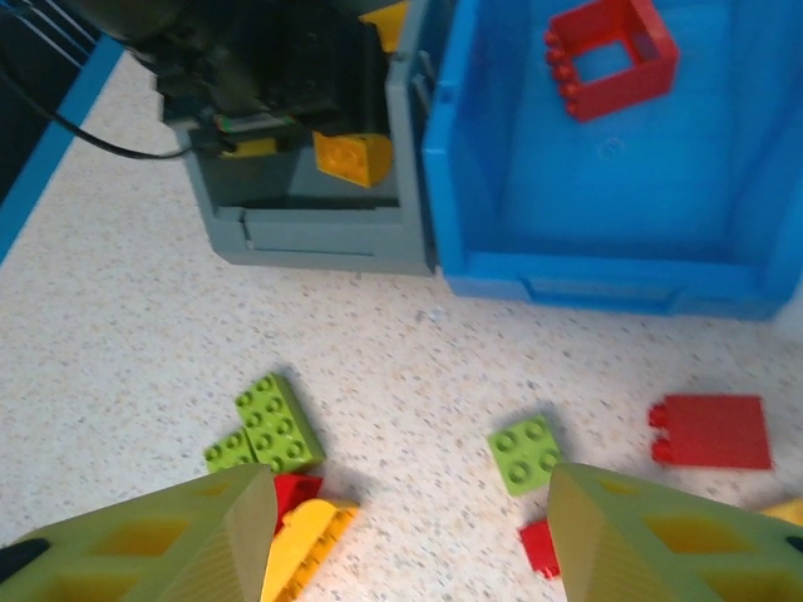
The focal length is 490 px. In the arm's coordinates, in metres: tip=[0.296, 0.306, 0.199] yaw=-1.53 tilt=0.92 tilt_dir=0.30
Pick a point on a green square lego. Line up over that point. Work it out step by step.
Green square lego: pixel (526, 453)
Where the gripper would land: (526, 509)
Gap right in the picture: about 0.005 m
Gap up in the picture: about 0.026 m
Picture right, in the arm's axes = (cos(yaw), sin(yaw)) = (cos(-1.53), sin(-1.53)) = (0.041, -0.999)
Picture up, in the arm's axes = (-sin(yaw), cos(yaw)) = (0.999, 0.041)
Move = gap right * picture right + gap up * picture up = 0.005 * (0.041, -0.999) + 0.026 * (0.999, 0.041) = (0.026, -0.004) m
Goal = tip + move = (0.296, 0.306) + (0.026, -0.004) = (0.322, 0.302) m
Distance to move = sqrt(0.026^2 + (-0.004)^2) = 0.026 m
Lined up to begin with (within 0.02 m)? 0.026 >= 0.02, so no
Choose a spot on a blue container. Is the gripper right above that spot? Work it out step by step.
Blue container: pixel (477, 188)
Where the gripper would land: (526, 509)
Gap right in the picture: about -0.002 m
Gap up in the picture: about 0.155 m
Picture right, in the arm's axes = (cos(yaw), sin(yaw)) = (cos(-1.53), sin(-1.53)) = (0.041, -0.999)
Picture up, in the arm's axes = (-sin(yaw), cos(yaw)) = (0.999, 0.041)
Move = gap right * picture right + gap up * picture up = -0.002 * (0.041, -0.999) + 0.155 * (0.999, 0.041) = (0.155, 0.008) m
Goal = tip + move = (0.296, 0.306) + (0.155, 0.008) = (0.451, 0.314) m
Distance to move = sqrt(0.155^2 + 0.008^2) = 0.155 m
Lined up (within 0.02 m)? 0.155 >= 0.02, so no
